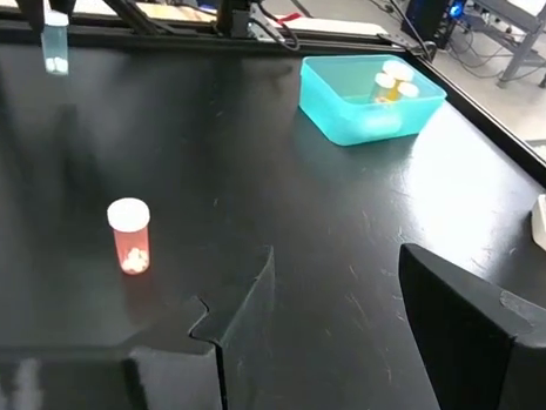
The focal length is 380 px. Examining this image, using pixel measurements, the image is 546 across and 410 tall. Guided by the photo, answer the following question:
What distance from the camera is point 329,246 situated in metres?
0.371

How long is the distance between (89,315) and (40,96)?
301 millimetres

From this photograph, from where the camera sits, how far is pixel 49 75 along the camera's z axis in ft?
1.640

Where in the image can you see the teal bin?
[368,101]

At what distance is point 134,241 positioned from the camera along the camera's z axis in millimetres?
290

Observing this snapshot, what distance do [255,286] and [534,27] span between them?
11.545 ft

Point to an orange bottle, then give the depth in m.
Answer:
(128, 235), 0.283 m

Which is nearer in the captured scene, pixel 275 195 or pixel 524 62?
pixel 275 195

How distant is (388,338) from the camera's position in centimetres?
30.9

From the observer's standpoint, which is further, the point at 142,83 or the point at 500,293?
the point at 142,83

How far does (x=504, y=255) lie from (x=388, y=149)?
0.651 ft

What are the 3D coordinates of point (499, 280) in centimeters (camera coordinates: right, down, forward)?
(23.2, 7.7, 37.3)

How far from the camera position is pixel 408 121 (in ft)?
1.693

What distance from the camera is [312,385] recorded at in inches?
10.78

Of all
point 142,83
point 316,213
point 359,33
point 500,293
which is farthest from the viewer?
point 359,33

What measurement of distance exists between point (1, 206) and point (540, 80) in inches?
157.04

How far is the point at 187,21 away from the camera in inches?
25.02

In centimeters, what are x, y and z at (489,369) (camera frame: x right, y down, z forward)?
(3.7, 2.8, 6.3)

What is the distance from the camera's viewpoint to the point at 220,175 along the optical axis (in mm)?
419
